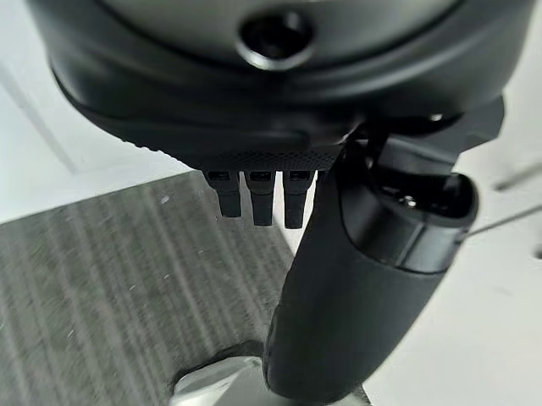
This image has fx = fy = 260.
[request] How far from the camera would you say the spot at pixel x=257, y=389 is? [centimeters] Answer in JSON.
[reply] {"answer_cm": 11.5}
[request] Which one is closer to the lens, the spot at pixel x=19, y=55 or the spot at pixel x=315, y=270, in this image? Answer in JSON.
[reply] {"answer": "spot at pixel x=315, y=270"}
[request] How far from the camera would you say the spot at pixel x=125, y=282 is? [centimeters] Answer in JSON.
[reply] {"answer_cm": 51.3}
[request] how far away is the spot at pixel x=426, y=105 from the camera in this shot
[centimeters] Answer in JSON.
[reply] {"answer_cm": 5.3}
